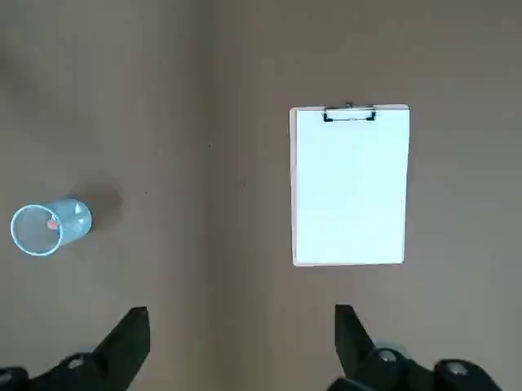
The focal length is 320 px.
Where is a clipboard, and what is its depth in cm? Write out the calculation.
Position in the image: (351, 187)
Opposite edges: (349, 107), (352, 265)
Size in the image = √((352 - 349)² + (265 - 107)²) = 158 px
Physical size ≈ 30.8 cm
Distance = focal length × physical size / size in the image = 320 × 30.8 / 158 = 62.4 cm
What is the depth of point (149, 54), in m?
0.580
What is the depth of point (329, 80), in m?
0.581
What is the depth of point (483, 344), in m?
0.650
